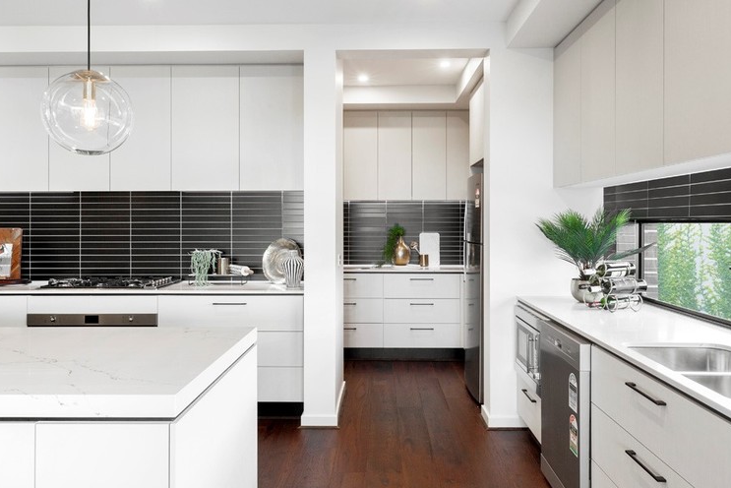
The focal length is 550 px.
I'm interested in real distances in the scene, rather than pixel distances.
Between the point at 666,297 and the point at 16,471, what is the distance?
303 centimetres

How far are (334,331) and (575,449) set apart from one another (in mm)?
1636

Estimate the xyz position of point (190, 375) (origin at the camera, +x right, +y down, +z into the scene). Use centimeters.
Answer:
(-49, 37, 154)

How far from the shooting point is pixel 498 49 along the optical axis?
11.2 feet

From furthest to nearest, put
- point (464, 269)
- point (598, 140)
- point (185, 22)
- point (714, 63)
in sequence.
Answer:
point (464, 269) > point (185, 22) > point (598, 140) > point (714, 63)

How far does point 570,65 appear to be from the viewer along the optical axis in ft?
10.3

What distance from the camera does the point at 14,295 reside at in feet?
11.6

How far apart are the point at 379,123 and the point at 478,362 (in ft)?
8.81

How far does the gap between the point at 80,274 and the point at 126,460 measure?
328cm

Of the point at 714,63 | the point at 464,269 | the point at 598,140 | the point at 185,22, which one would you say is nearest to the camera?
the point at 714,63

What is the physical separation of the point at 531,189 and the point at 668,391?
75.6 inches

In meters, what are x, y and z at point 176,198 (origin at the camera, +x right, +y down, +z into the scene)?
(-1.45, -0.35, 4.21)

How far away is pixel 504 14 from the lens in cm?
327

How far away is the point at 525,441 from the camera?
3283 mm

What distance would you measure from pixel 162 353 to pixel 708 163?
2.08 metres

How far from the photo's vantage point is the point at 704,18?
1824 mm

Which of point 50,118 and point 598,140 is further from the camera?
point 598,140

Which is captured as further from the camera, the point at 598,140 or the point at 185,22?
the point at 185,22

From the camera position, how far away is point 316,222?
350cm

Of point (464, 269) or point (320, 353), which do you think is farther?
point (464, 269)

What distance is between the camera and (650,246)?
9.81ft

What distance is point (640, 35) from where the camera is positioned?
229cm

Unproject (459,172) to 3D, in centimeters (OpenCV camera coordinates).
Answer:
(93, -71, 541)
